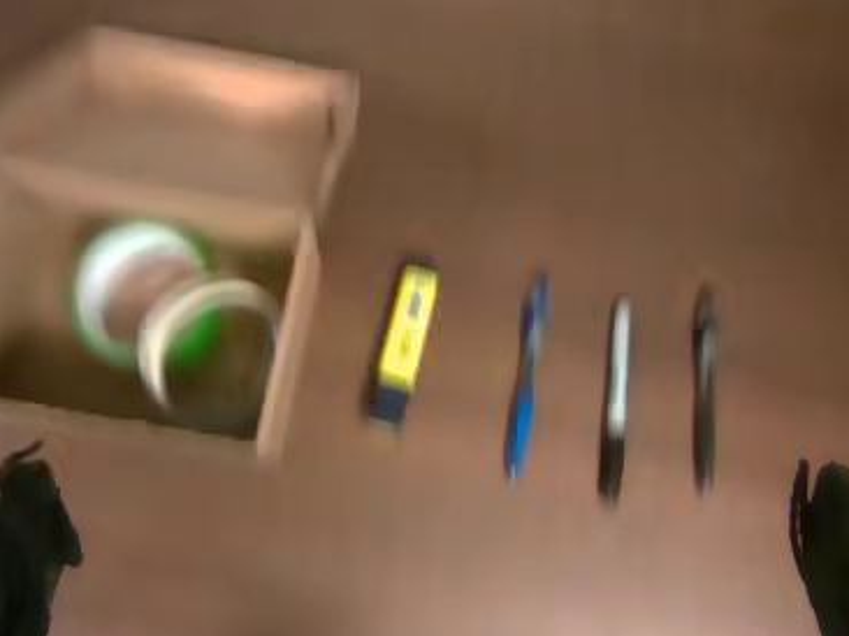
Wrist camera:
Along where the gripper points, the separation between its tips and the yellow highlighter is 0.355 meters.
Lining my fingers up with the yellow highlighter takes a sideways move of 0.027 meters to the left.
